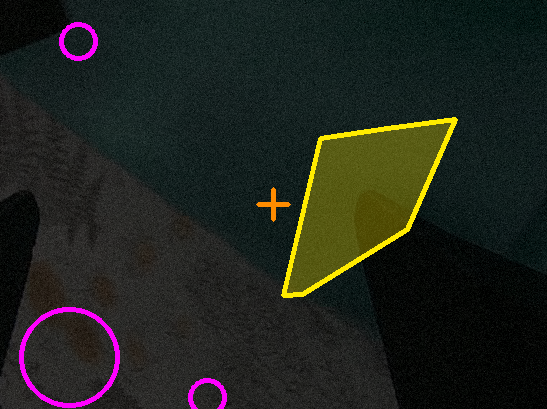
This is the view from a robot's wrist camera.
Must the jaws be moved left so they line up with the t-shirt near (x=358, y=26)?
No.
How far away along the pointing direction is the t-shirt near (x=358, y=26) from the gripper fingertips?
About 7.0 cm along the axis.
